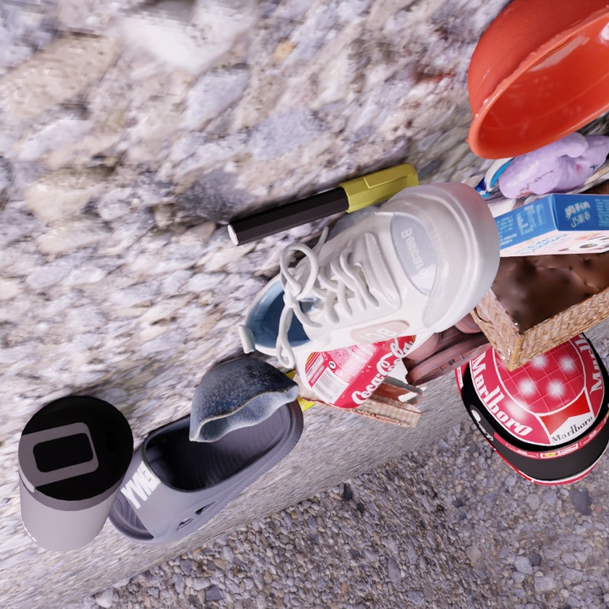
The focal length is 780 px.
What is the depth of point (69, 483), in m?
0.64
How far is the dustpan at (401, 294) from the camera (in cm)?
73.2
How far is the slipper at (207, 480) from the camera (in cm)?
84.4
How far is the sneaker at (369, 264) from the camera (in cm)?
51.0
